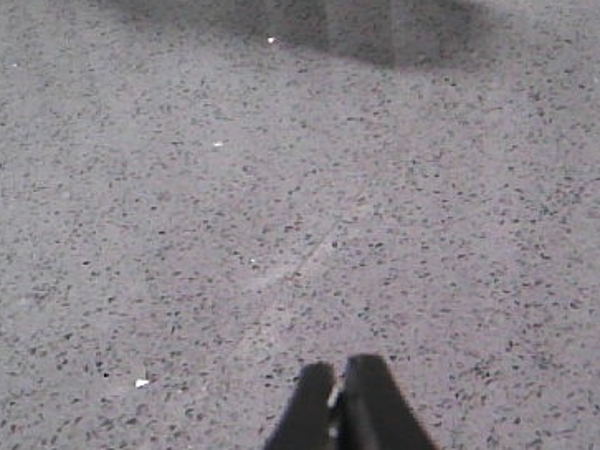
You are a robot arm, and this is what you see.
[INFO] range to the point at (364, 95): 40.0 cm
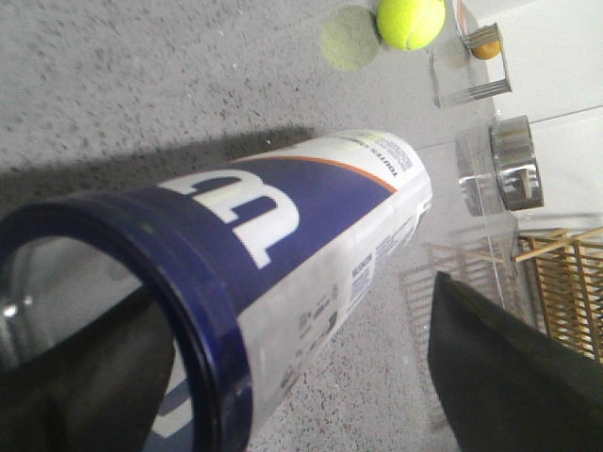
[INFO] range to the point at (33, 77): 14.7 cm
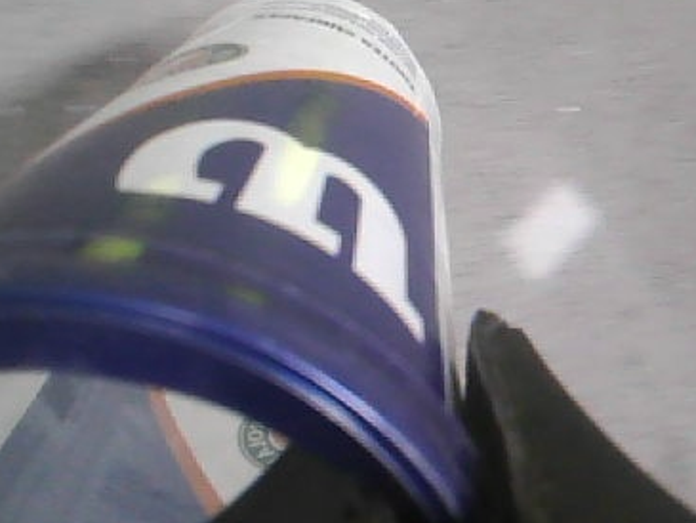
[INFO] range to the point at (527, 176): 41.3 cm
